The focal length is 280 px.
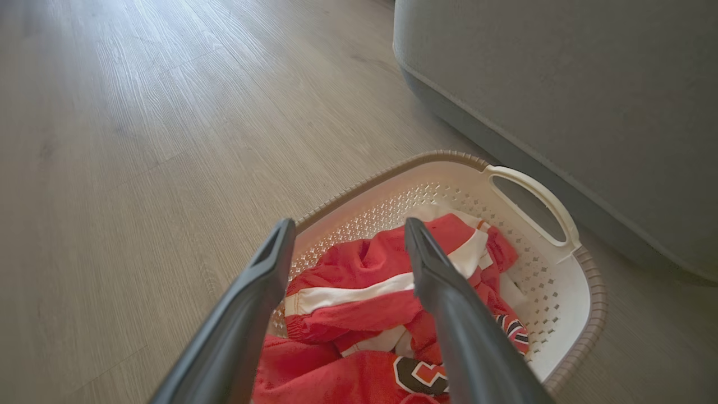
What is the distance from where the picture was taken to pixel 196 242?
0.45 metres

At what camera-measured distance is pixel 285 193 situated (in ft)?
1.59

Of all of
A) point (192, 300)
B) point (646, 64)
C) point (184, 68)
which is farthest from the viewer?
point (184, 68)

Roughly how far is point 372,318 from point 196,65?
78.8 centimetres

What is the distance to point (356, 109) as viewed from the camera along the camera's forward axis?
58.7 centimetres

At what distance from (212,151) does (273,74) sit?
25.1 centimetres

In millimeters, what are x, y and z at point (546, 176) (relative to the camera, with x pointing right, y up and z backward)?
(253, 23, -363)

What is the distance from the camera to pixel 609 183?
0.29 meters

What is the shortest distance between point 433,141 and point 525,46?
24.6 centimetres

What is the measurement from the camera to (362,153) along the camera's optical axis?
0.52 meters

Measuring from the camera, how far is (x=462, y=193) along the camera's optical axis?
0.34 meters

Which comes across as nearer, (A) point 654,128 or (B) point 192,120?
(A) point 654,128

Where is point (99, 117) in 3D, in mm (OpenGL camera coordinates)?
(-621, 184, -639)

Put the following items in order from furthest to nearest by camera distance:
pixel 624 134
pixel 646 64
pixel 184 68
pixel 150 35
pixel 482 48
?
pixel 150 35 > pixel 184 68 > pixel 482 48 > pixel 624 134 > pixel 646 64

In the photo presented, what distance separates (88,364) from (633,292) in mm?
784

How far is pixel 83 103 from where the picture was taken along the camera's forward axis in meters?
0.68

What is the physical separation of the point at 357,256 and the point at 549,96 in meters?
0.27

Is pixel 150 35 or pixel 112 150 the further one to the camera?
pixel 150 35

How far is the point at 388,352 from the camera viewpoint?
9.90 inches

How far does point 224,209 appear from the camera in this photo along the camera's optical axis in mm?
477

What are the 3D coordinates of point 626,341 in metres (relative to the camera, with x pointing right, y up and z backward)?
(0.357, -0.196, -0.343)

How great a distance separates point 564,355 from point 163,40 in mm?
1114
